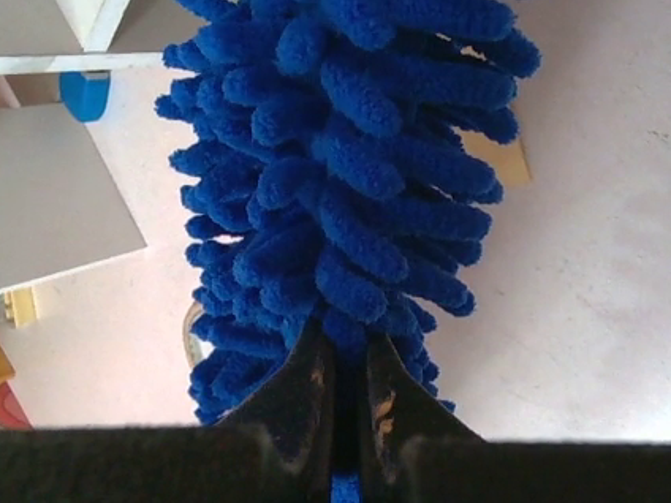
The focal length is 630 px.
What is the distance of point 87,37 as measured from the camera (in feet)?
0.86

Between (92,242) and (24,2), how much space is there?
266mm

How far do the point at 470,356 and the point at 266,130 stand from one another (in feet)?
0.76

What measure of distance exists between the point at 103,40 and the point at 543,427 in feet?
0.89

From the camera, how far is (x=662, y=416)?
0.26 meters

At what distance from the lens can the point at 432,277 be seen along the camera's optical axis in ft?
0.43

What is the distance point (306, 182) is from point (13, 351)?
850 mm

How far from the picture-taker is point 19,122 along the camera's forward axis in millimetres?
513

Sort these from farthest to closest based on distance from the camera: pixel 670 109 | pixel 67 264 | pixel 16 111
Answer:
pixel 16 111 → pixel 67 264 → pixel 670 109

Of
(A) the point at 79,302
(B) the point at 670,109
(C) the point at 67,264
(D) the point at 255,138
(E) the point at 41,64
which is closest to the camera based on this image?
(D) the point at 255,138

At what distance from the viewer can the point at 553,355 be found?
0.952 ft

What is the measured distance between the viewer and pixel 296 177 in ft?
0.41

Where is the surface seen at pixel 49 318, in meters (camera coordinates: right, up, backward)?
(-0.326, -0.077, -0.724)

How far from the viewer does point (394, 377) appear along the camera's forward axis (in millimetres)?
104

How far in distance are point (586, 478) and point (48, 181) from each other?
534 mm

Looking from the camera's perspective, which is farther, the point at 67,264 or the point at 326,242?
the point at 67,264

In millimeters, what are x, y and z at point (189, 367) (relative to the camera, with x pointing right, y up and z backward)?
(-123, -98, -531)

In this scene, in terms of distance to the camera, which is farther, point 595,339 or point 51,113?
point 51,113

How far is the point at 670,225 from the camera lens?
0.789 ft

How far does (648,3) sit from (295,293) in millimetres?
186

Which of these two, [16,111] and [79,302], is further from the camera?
[79,302]

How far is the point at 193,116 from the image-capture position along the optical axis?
157mm

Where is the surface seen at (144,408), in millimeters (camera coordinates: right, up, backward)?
(-185, -153, -611)
